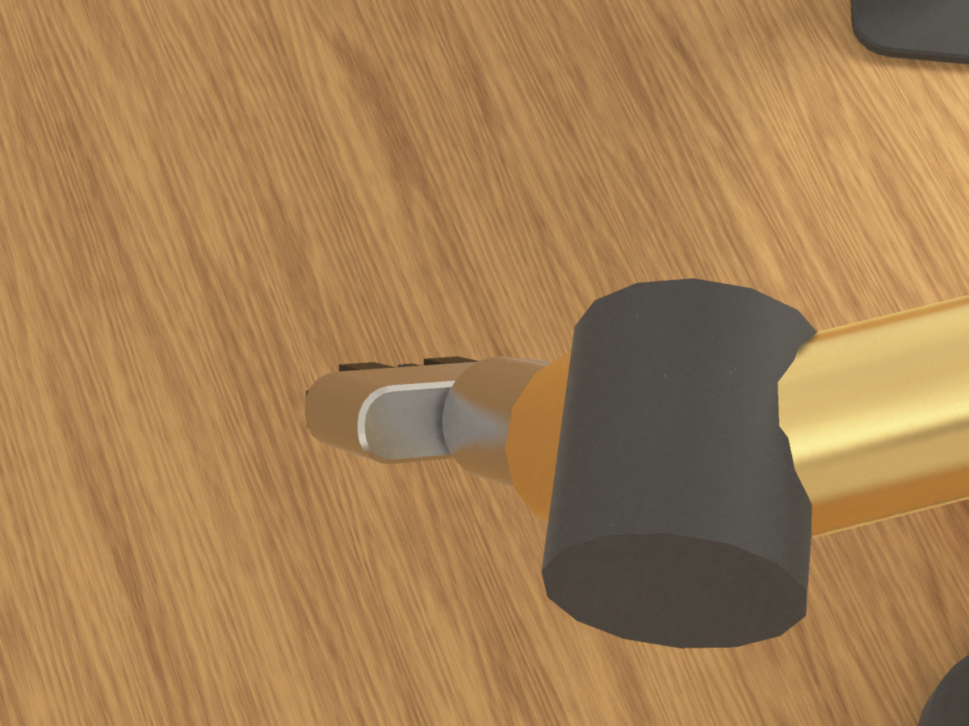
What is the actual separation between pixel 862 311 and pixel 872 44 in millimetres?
212

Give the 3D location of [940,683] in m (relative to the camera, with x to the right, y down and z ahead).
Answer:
(0.260, 0.183, 1.258)

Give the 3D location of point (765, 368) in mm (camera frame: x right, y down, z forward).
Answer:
(95, 2, 742)

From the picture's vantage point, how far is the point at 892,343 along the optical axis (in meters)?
0.75

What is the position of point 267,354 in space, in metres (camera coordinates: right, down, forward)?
(-0.134, -0.005, 1.360)

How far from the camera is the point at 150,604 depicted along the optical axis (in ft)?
4.17

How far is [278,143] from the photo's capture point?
1.44 m

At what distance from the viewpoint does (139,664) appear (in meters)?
1.25

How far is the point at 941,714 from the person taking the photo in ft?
4.08

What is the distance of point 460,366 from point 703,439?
0.23 metres

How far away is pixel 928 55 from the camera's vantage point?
151.5 centimetres

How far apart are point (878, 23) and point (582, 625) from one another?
0.50 m

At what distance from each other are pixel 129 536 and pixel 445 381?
1.504ft

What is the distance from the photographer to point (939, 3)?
1536 mm

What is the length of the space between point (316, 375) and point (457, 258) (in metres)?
0.12

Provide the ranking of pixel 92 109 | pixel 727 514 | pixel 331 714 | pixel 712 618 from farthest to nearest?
pixel 92 109, pixel 331 714, pixel 712 618, pixel 727 514

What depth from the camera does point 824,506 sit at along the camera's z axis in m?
0.74

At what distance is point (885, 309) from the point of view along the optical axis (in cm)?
141.8

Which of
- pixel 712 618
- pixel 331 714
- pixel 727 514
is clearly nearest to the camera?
pixel 727 514

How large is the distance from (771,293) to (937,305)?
2.114 feet

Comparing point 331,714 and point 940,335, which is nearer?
point 940,335

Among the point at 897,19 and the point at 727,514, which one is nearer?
the point at 727,514
